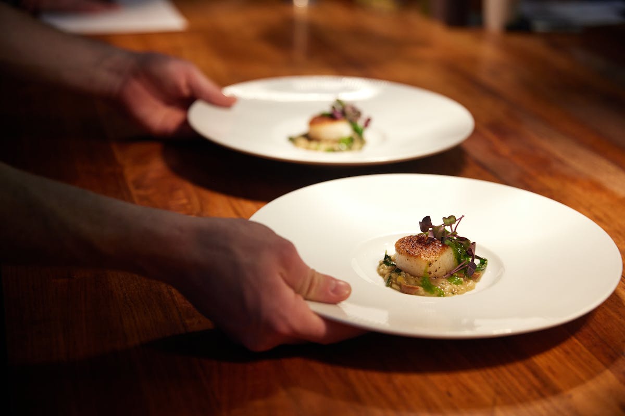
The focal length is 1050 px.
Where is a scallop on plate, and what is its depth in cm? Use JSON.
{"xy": [488, 221], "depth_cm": 85.5}
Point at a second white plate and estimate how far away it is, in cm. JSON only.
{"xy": [315, 95], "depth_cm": 118.5}
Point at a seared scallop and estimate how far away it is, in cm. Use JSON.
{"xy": [424, 256], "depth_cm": 77.9}
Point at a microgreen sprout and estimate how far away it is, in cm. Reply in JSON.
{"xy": [454, 242], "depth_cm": 79.4}
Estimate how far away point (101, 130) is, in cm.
117.1
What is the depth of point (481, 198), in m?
0.880
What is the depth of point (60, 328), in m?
0.756
